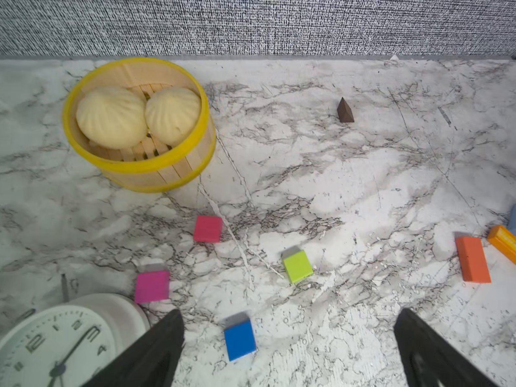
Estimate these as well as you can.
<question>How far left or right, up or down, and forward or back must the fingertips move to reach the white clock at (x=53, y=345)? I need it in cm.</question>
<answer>left: 20.7, down: 10.7, forward: 5.8</answer>
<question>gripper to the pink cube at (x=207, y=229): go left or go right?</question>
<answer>left</answer>
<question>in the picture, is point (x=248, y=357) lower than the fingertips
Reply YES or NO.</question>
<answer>YES</answer>
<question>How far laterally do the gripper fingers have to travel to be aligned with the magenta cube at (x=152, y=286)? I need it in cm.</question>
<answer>left: 15.1</answer>
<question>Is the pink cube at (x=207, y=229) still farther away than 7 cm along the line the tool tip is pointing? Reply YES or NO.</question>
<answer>YES</answer>
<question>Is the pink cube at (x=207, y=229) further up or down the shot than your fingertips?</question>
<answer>up</answer>
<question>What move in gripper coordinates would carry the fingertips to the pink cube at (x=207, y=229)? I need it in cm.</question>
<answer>left: 10.0, down: 6.9, forward: 16.9</answer>
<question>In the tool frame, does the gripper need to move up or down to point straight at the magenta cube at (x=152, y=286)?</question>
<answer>down</answer>
